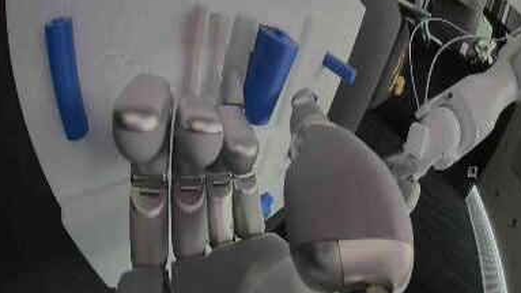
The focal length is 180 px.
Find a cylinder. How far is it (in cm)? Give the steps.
Pixel: (268, 71)
Edges: (247, 71), (284, 82)
Size in pixels = √((284 − 247)² + (82 − 71)²) = 39 px
Actual size ≈ 3.0 cm
Distance = focal length × actual size / size in pixels = 180 × 3.0 / 39 = 13.8 cm
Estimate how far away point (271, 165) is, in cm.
26.8
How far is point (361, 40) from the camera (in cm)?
29.8
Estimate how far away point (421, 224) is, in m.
1.16
